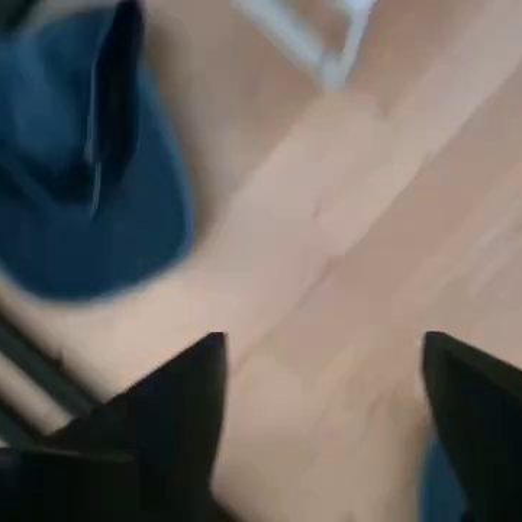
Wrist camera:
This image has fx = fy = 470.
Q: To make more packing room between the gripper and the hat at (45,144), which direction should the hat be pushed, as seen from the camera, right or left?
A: left
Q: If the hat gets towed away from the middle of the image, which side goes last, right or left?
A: right
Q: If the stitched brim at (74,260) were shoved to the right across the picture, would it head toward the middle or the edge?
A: the middle
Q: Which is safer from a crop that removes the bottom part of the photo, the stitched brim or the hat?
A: the hat
